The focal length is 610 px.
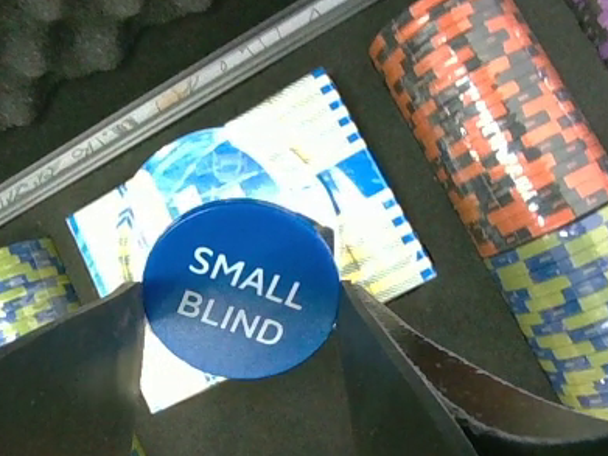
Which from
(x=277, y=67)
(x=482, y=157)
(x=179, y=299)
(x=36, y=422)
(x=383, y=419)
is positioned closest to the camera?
(x=36, y=422)

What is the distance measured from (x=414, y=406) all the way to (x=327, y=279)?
0.048 meters

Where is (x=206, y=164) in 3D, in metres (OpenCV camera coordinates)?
(-0.027, -0.018, 0.168)

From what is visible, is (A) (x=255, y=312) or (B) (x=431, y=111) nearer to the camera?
(A) (x=255, y=312)

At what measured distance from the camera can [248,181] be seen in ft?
0.547

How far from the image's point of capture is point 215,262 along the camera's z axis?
0.429 ft

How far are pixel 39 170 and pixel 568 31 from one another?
15.9 cm

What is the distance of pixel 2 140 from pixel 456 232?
0.466 ft

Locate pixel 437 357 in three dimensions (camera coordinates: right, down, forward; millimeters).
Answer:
(21, 20, 98)

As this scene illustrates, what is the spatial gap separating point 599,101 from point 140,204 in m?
0.126

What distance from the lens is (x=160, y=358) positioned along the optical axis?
0.568 feet

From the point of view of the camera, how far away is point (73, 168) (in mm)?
189

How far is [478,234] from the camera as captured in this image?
0.537ft

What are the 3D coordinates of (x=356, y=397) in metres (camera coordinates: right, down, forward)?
(0.011, 0.036, 0.130)

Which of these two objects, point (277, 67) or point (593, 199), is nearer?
point (593, 199)

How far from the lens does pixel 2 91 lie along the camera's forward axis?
17.2 centimetres

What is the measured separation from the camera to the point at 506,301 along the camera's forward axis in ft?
0.543

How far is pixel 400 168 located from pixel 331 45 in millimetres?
40

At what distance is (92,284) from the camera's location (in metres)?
0.187

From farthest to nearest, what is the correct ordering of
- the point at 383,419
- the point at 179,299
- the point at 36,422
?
the point at 179,299, the point at 383,419, the point at 36,422

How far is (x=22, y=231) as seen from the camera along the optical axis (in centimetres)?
19.4

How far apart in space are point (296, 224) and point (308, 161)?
0.135 feet

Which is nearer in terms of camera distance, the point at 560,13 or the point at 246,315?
the point at 246,315
